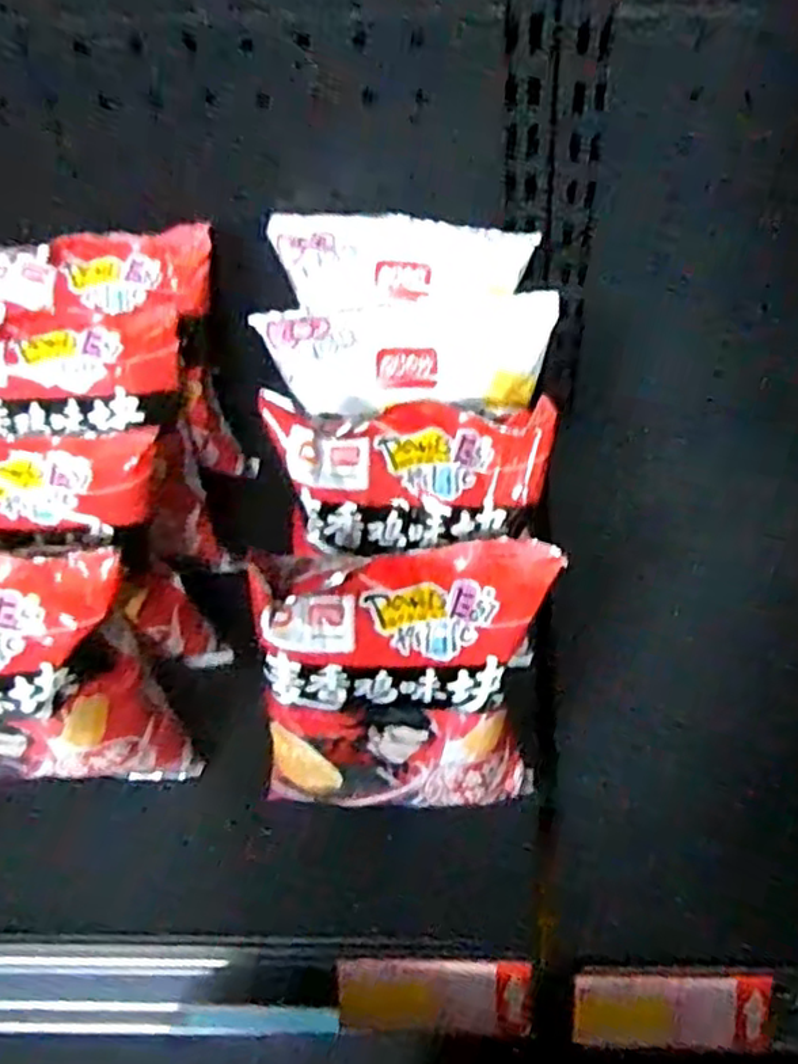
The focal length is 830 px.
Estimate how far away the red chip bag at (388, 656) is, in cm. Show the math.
Edge pixels: (248, 569), (564, 569)
Real size ~ 14.0 cm
Size in pixels = 564 - 248 = 316 px
Distance from the camera = focal length * real size / size in pixels = 830 * 14.0 / 316 = 36.8 cm
